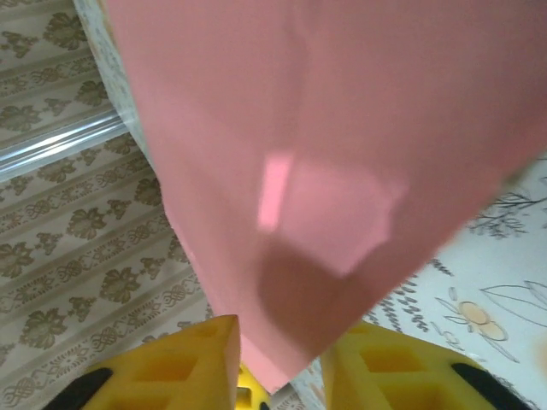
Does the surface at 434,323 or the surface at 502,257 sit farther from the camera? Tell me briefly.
The surface at 434,323, it's more distant.

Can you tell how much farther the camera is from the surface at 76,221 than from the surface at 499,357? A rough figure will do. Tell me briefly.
The surface at 76,221 sits 0.52 m further back.

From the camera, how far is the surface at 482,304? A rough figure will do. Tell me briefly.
0.12 m from the camera.

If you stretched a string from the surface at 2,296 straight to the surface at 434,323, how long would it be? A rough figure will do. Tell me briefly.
I get 0.70 m.

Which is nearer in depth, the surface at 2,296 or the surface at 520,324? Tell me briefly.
I'd say the surface at 520,324.

